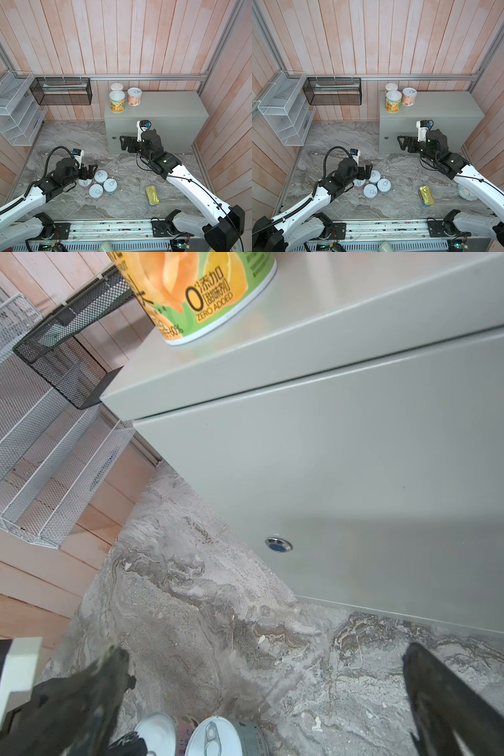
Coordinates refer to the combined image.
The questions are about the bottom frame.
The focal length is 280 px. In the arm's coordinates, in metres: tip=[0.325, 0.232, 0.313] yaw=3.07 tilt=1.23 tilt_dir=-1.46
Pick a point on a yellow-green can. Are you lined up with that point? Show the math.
Yellow-green can: pixel (201, 292)
Spot straight below the gripper: (388, 726)
Gap right in the image: about 0.007 m (measured in the arm's xy plane; from this camera angle, the point appears left of the landing spot)
Gap up in the image: about 0.128 m
Image right, in the arm's axes = (cos(yaw), sin(yaw)) = (cos(3.07), sin(3.07)) = (-0.997, 0.072)
Image up, in the arm's axes = (-sin(yaw), cos(yaw)) = (-0.072, -0.997)
Move = gap right * image right + gap up * image up = 0.007 * (-0.997, 0.072) + 0.128 * (-0.072, -0.997) = (-0.016, -0.127) m
Target = tip + move = (0.325, 0.232) + (-0.016, -0.127) = (0.309, 0.105) m
Length of the move = sqrt((-0.016)^2 + (-0.127)^2) = 0.128 m
Lined up (within 0.02 m)? 0.128 >= 0.02, so no
